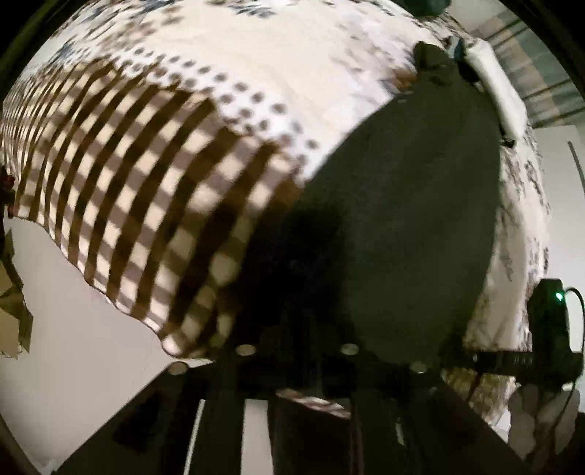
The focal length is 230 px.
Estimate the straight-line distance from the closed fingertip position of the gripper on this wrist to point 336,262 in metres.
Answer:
0.04

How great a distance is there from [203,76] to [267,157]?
0.10 metres

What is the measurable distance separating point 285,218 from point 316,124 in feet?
0.29

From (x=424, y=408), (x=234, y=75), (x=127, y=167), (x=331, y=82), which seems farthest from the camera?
(x=331, y=82)

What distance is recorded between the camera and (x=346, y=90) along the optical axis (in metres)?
0.18

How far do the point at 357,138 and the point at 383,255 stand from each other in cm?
10.1

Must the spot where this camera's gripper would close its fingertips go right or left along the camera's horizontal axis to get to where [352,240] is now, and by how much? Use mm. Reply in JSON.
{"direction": "right", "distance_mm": 40}

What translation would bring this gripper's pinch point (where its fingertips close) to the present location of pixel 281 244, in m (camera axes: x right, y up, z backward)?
(-0.009, 0.037, -0.026)

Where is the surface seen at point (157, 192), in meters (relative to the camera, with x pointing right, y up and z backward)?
(-0.094, 0.038, -0.128)

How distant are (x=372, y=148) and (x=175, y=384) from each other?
0.624 feet

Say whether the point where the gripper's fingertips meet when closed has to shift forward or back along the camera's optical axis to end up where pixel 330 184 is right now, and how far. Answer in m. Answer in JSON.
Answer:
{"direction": "forward", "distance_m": 0.025}

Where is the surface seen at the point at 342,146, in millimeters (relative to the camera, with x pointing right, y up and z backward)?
(41, 84, -170)

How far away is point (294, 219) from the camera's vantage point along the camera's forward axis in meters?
0.15

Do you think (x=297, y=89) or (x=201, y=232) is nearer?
(x=201, y=232)

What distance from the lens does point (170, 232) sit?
131mm

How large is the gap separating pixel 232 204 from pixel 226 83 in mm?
111

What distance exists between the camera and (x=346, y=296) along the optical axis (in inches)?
5.72

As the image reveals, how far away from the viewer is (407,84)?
0.730 feet

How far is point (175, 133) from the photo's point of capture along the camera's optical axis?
13.1 cm

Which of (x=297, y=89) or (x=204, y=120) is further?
(x=297, y=89)

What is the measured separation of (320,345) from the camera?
0.259ft

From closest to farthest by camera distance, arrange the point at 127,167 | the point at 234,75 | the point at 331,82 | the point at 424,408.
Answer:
the point at 424,408 < the point at 127,167 < the point at 234,75 < the point at 331,82

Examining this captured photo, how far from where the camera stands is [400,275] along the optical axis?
0.15m

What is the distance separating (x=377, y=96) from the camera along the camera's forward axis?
0.20 m

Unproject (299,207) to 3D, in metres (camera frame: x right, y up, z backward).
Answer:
(0.004, 0.029, -0.158)

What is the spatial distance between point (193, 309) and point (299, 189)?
0.381 feet
